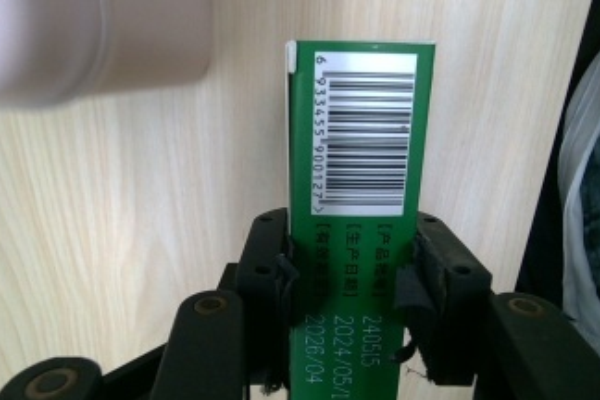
(1) What length does the white barcode label have?
Solution: roughly 3.4 cm
(2) Measure the width of the white barcode label from the image.
Solution: roughly 2.1 cm
(3) Tell me the distance between the camera and the white barcode label.
Solution: roughly 8.1 cm
